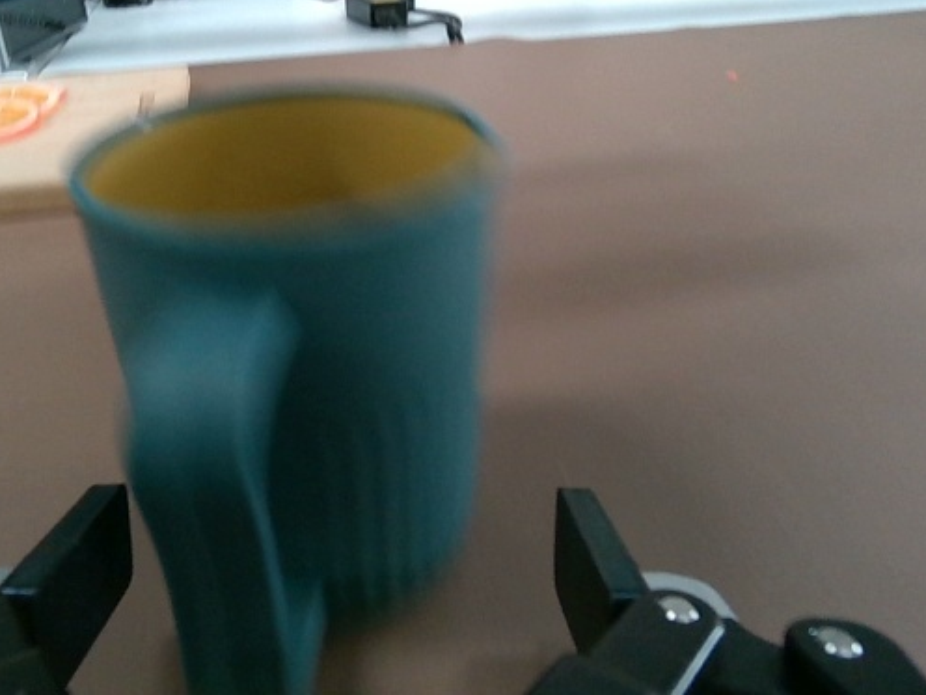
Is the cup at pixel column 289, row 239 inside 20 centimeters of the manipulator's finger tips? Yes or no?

yes

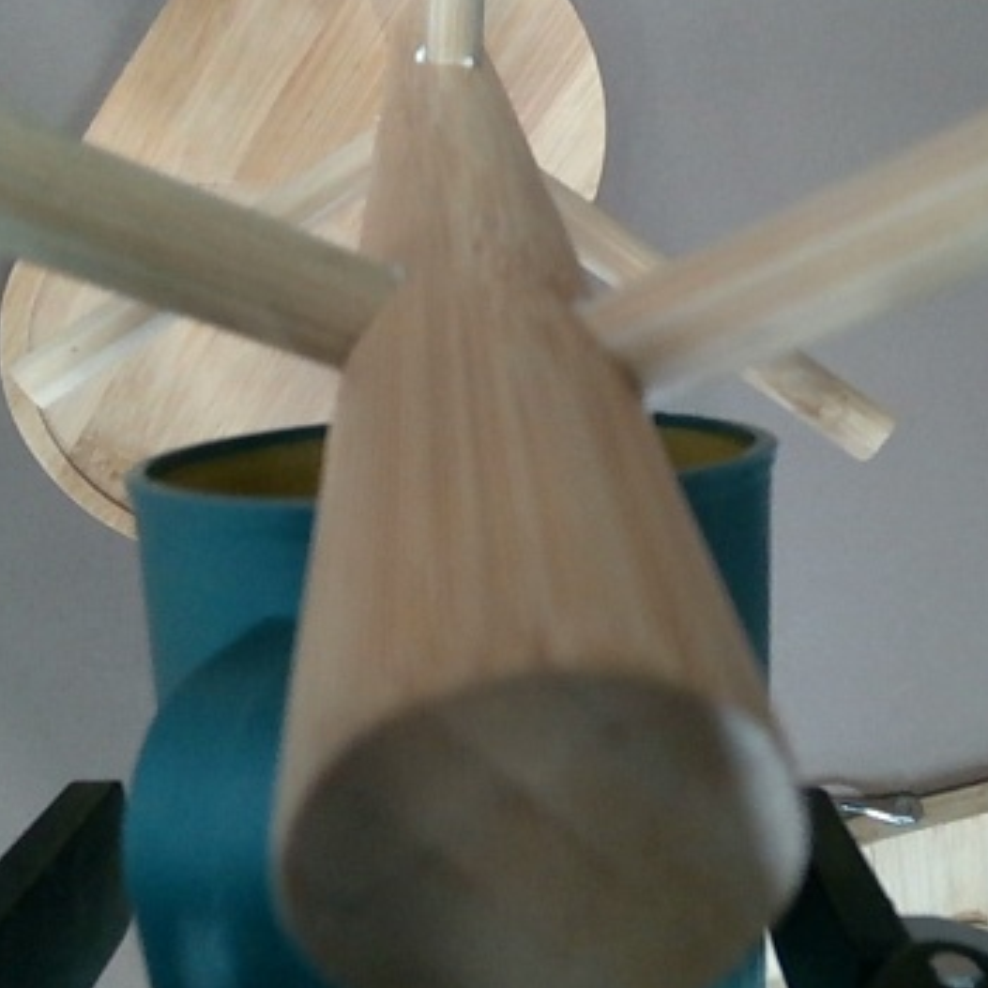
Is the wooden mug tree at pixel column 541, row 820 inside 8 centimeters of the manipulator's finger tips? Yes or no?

no

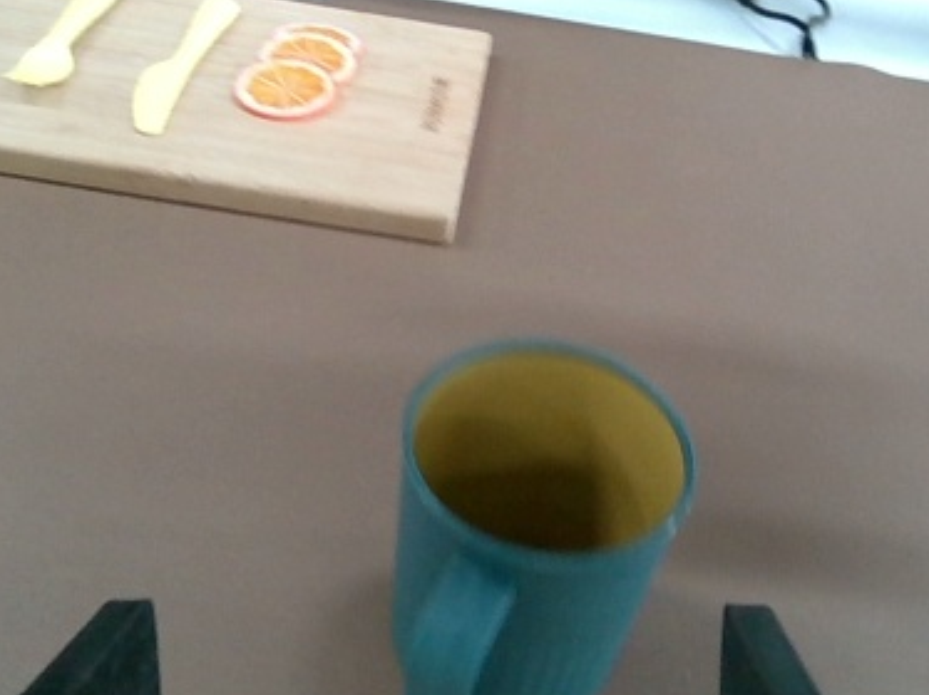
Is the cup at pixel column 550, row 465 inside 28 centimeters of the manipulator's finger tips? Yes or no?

yes

